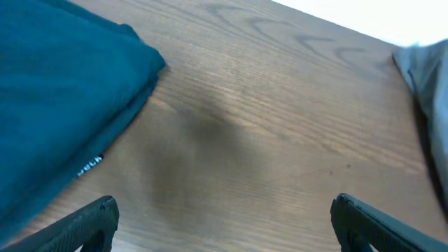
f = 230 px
left or right from the jaws to the dark navy folded garments at (57, 91): Left
the dark navy folded garments at (57, 91) approach depth from the jaw tips: 11.9 cm
wrist frame vert delta from the tool axis to the dark navy folded garments at (57, 91): 1.3 cm up
